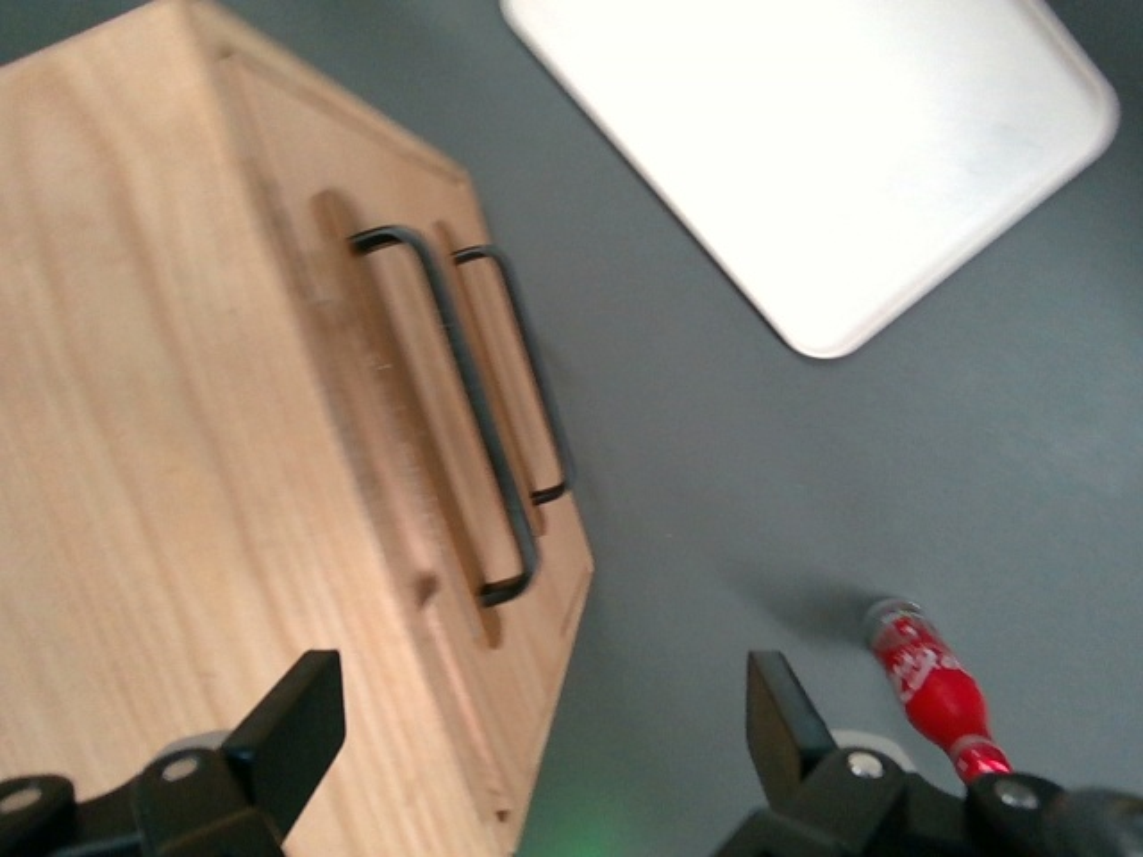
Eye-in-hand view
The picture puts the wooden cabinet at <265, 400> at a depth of 231 millimeters.
